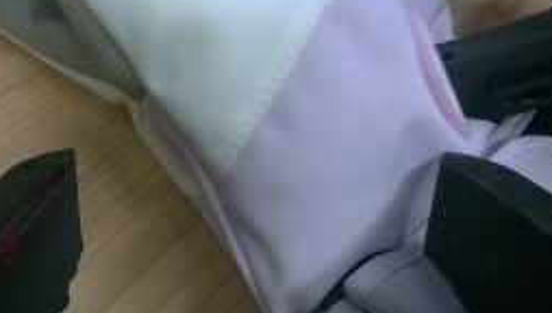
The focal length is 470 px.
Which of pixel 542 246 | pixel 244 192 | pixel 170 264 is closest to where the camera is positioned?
pixel 542 246

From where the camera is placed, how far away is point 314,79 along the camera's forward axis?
3.32 inches

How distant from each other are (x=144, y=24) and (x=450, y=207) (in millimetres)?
62

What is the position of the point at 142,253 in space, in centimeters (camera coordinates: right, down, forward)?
(-3.5, 2.5, 12.0)

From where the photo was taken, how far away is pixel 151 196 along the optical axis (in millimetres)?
128

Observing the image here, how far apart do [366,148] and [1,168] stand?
9.3 cm

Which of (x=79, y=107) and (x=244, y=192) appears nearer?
(x=244, y=192)

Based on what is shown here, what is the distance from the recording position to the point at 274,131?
0.085m

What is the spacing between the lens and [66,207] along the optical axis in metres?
0.082

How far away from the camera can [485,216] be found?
7.9 cm

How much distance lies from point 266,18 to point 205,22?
10 mm

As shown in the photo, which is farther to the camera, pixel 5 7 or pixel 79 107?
pixel 79 107

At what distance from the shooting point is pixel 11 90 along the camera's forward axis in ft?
0.420

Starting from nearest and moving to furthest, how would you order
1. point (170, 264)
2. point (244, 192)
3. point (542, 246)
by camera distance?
point (542, 246) → point (244, 192) → point (170, 264)

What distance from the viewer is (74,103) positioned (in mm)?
133

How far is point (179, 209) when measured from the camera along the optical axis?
130 millimetres

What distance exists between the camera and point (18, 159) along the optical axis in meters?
0.119

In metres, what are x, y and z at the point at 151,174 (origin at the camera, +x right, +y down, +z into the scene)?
(-0.036, 0.005, 0.131)

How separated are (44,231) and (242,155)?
0.120 feet

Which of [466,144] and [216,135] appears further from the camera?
[466,144]

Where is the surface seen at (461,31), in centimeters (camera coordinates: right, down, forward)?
(7.7, -5.3, 21.2)

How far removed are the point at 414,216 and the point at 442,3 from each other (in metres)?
0.063

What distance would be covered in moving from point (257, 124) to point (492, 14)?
18.2 cm
